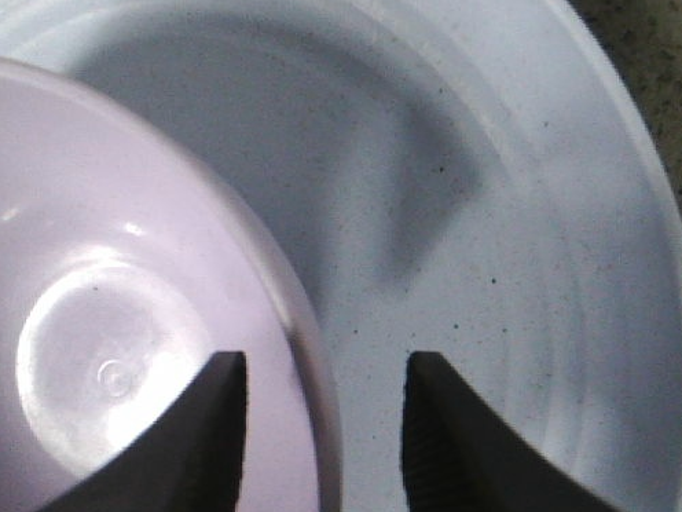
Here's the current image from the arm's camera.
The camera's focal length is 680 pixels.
[INFO] Image vertical correction to aim the jaws at the plate at (398, 91): up
[INFO] the plate at (398, 91) left or right of hand: right
